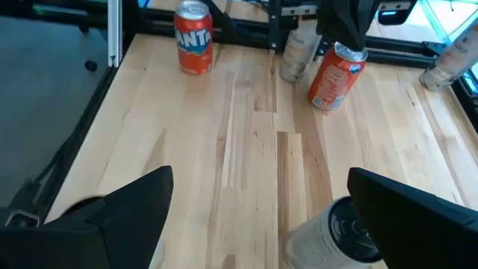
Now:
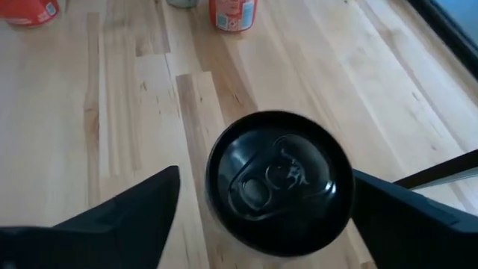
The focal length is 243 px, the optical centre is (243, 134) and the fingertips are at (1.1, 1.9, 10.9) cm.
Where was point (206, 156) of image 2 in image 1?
[288, 193]
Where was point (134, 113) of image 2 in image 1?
[247, 150]
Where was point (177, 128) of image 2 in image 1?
[272, 168]
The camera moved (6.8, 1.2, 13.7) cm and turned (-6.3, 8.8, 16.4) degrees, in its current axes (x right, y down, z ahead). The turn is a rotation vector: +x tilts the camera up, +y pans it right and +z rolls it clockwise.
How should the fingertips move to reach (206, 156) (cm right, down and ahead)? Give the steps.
Same point in image 1: (288, 193)
Lens distortion: small
With the camera's turn undone = (288, 193) rotated by (6.3, -8.8, -16.4) degrees = (261, 156)
Disparity in x = 261 - 206 = 55 px
Pixels from centre = 261 - 243 = 18 px
Depth = (focal length * move right - pixels from centre * move ahead) / disparity = (243 * 6.8 - 18 * 13.7) / 55 = (1652.4 - 246.6) / 55 = 1405.8 / 55 = 25.6 cm
Right of the camera = (x - centre x) * depth / focal length = (206 - 243) * 25.6 / 243 = -3.9 cm
Down from the camera = (y - centre y) * depth / focal length = (156 - 134) * 25.6 / 243 = 2.3 cm
From the fingertips = (right, down, depth) - fingertips = (-3.9, 2.3, 25.6) - (1.1, 1.9, 10.9) = (-5.0, 0.4, 14.7) cm
Would the fingertips close on that exact spot? no
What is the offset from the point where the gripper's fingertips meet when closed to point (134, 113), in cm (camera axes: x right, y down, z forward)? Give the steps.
Same point in image 1: (247, 150)
Lens distortion: small
With the camera's turn undone = (247, 150) rotated by (6.3, -8.8, -16.4) degrees = (211, 127)
Disparity in x = 211 - 134 = 77 px
Pixels from centre = 211 - 243 = -32 px
Depth = (focal length * move right - pixels from centre * move ahead) / disparity = (243 * 6.8 - (-32) * 13.7) / 77 = (1652.4 - (-438.4)) / 77 = 2090.8 / 77 = 27.2 cm
Right of the camera: about -12.3 cm
Down from the camera: about -2.4 cm
From the fingertips = (right, down, depth) - fingertips = (-12.3, -2.4, 27.2) - (1.1, 1.9, 10.9) = (-13.4, -4.3, 16.3) cm
Would the fingertips close on that exact spot? no
